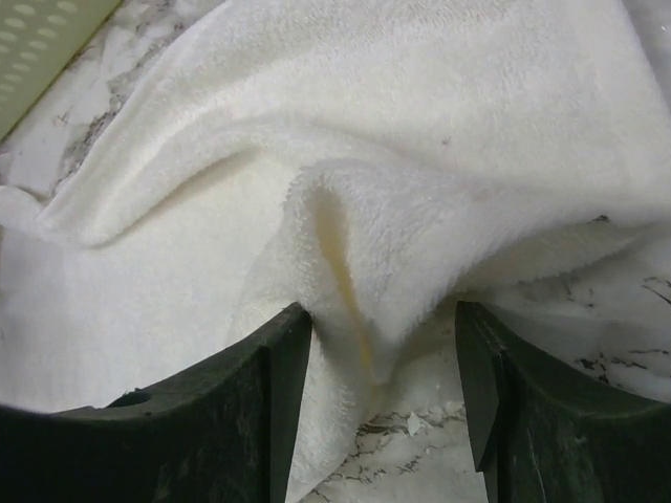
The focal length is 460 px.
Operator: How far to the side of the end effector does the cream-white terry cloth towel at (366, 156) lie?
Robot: Left by 0.7 cm.
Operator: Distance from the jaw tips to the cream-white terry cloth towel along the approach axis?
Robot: 5.5 cm.
